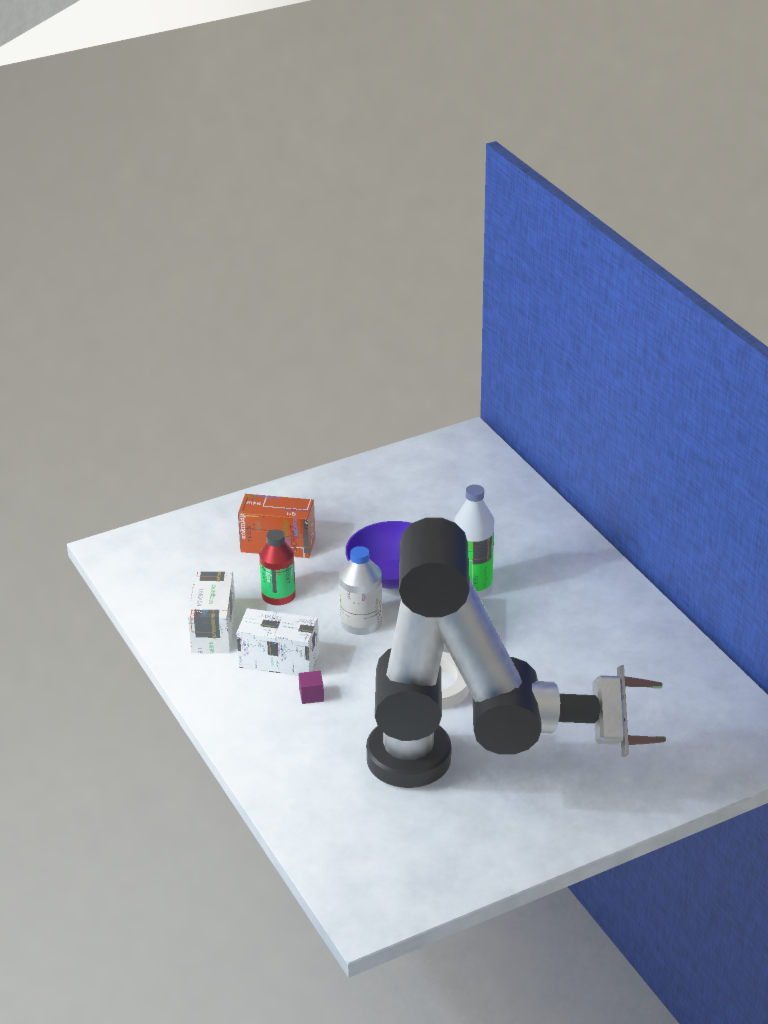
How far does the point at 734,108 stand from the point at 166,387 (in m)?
2.563

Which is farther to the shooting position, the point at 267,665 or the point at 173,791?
the point at 173,791

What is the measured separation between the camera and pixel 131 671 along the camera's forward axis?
181.20 inches

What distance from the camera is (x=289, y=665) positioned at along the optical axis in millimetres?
3155

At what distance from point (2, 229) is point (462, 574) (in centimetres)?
397.4

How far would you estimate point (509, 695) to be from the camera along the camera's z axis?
2837 millimetres

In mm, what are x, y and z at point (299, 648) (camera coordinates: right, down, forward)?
(-133, 214, 3129)

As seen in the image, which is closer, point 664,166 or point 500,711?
point 500,711

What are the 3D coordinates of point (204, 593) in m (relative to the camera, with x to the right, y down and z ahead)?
(-0.290, 0.131, 3.214)

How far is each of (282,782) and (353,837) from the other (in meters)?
0.157

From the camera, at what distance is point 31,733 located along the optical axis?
4436 millimetres

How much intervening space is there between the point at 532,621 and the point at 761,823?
50.1 cm

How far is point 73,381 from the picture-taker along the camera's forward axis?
5612 mm

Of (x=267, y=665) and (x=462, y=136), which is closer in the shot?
(x=267, y=665)

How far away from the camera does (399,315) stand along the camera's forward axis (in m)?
5.885

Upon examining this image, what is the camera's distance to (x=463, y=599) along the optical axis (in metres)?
2.753

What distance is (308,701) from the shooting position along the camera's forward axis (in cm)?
310.9
